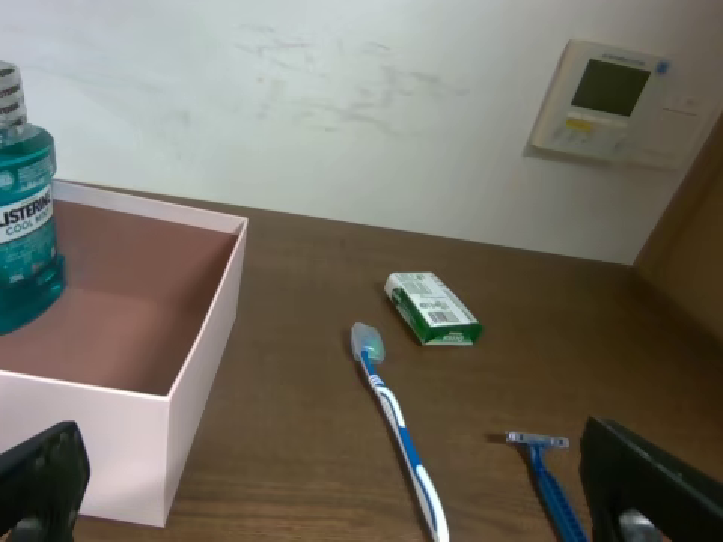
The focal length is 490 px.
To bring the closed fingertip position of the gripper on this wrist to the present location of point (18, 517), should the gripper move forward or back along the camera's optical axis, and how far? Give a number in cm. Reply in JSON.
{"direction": "back", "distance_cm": 2.3}

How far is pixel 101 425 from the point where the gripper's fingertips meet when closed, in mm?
160

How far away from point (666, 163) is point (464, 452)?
0.54 m

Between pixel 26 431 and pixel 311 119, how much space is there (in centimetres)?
45.1

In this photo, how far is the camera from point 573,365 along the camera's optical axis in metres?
0.47

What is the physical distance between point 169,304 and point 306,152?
27.6 cm

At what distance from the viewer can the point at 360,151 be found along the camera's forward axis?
1.965 feet

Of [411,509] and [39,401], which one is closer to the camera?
[39,401]

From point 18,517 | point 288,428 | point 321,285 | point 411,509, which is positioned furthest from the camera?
point 321,285

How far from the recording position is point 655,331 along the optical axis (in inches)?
22.78

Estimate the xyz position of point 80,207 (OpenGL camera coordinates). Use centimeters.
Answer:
(-20.9, 4.8, -34.6)

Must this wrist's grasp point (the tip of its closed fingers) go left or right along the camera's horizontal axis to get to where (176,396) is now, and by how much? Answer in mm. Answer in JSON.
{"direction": "left", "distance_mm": 75}

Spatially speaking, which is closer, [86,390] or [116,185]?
[86,390]

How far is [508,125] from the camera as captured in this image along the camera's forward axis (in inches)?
24.09

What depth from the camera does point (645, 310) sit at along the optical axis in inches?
24.51

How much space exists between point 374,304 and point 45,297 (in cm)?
28.0

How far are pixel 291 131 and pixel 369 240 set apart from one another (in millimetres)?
161

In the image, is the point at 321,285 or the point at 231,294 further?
the point at 321,285

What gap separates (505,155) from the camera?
2.071 ft

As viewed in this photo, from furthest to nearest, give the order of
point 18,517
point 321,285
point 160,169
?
point 160,169, point 321,285, point 18,517

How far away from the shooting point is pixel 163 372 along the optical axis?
327mm

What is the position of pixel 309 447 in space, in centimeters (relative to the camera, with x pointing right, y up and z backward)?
(-3.3, -11.2, -30.6)

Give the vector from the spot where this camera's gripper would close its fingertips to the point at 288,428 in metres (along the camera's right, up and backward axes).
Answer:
(-0.040, -0.068, -0.221)

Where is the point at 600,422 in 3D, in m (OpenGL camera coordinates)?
(0.044, -0.028, -0.094)

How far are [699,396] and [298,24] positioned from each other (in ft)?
1.78

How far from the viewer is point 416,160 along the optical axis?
2.021 ft

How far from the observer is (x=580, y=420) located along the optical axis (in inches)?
15.80
